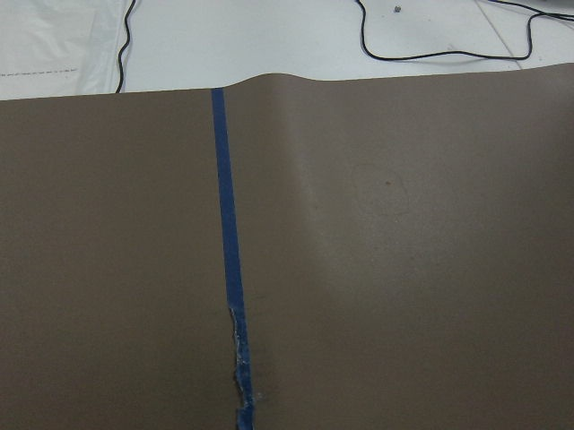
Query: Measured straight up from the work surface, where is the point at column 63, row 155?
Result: It's 0.000 m up.
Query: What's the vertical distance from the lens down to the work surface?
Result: The camera is at 0.247 m.
